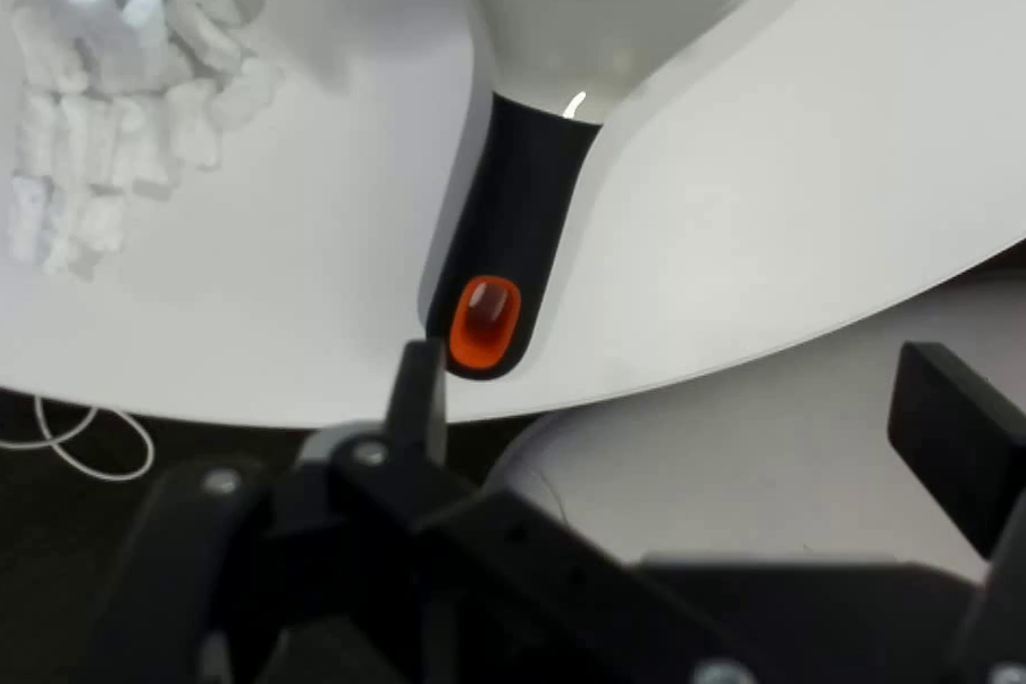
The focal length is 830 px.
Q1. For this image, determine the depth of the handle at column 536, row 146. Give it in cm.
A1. Approximately 26.1 cm.

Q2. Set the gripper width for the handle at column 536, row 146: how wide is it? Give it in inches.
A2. roughly 1.3 in

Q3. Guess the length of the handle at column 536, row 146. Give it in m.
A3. That's around 0.094 m.

